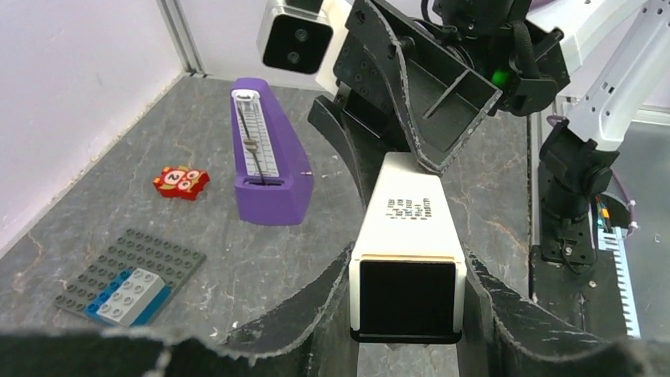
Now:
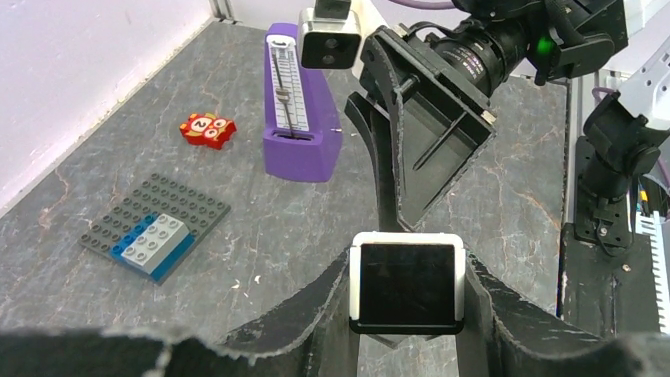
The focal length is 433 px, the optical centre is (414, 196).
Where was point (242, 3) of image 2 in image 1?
[211, 56]
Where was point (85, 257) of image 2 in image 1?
[60, 318]
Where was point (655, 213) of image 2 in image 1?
[617, 229]
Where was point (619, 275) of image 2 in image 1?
[586, 292]
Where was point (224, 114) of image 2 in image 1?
[197, 165]
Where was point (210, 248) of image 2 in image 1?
[187, 298]
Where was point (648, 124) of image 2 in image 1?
[598, 147]
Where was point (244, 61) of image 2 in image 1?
[215, 112]
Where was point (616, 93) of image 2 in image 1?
[565, 120]
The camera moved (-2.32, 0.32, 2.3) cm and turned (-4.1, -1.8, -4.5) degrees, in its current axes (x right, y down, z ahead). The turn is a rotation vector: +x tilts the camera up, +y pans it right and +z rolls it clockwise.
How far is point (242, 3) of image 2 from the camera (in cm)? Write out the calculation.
In image 1: (211, 56)
Lens distortion: small
Corrected for the turn = (211, 56) rotated by (4.1, 1.8, 4.5) degrees = (235, 8)
Parallax in x = 235 − 242 = -7 px, too small to triangulate
Estimated depth ≈ 89.9 cm
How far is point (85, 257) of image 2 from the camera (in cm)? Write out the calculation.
In image 1: (60, 318)
Lens distortion: small
Corrected for the turn = (60, 318) rotated by (4.1, 1.8, 4.5) degrees = (80, 256)
Parallax in x = 80 − 85 = -5 px, too small to triangulate
Estimated depth ≈ 51.9 cm
